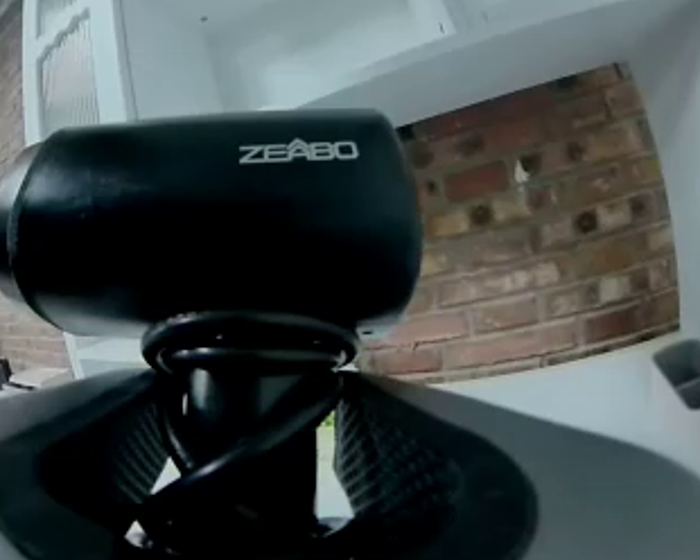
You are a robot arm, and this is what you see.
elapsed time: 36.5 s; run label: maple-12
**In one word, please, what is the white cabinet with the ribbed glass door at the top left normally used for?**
Storage

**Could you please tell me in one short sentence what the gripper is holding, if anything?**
The gripper is holding a black, barrel-shaped object by its handle, which has a cord wrapped around it.

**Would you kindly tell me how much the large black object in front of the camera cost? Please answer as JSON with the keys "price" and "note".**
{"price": null, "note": "The price can't be told from the photo."}

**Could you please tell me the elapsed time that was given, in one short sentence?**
The elapsed time given is 36.5 s.

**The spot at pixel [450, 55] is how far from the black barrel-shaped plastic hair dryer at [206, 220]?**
30.9 cm.

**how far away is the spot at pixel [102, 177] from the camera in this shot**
6.2 cm.

